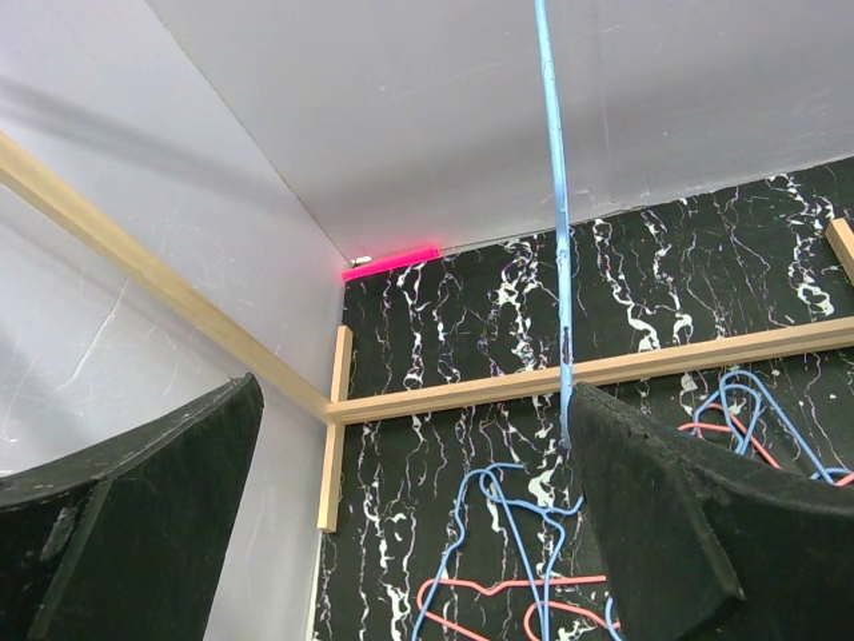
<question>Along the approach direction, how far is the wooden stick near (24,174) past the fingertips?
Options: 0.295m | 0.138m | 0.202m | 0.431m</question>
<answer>0.202m</answer>
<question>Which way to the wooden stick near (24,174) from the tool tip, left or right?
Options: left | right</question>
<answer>left</answer>
